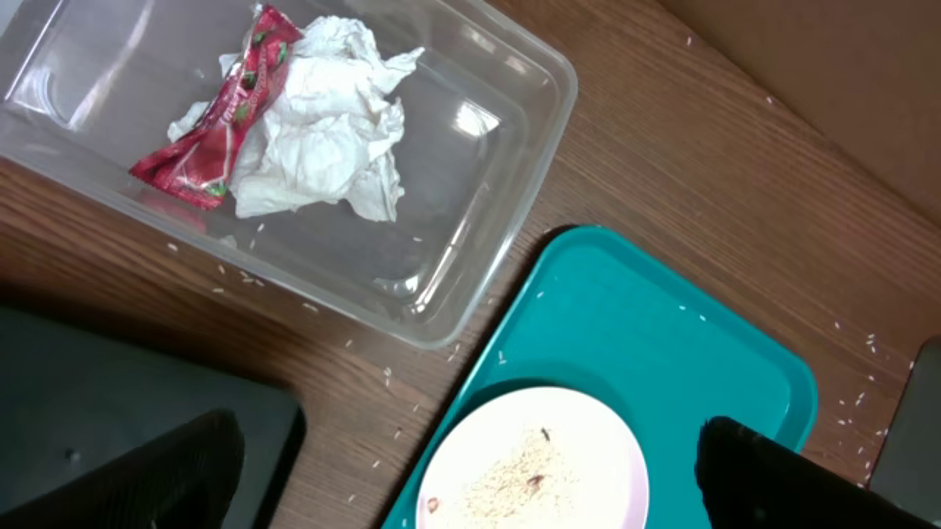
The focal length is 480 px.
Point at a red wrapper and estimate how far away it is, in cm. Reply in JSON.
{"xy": [187, 169], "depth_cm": 29.2}
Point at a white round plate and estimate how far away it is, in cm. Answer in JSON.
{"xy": [585, 426], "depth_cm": 38.2}
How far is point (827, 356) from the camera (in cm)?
45.1
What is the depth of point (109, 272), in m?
0.314
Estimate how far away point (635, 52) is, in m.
0.398
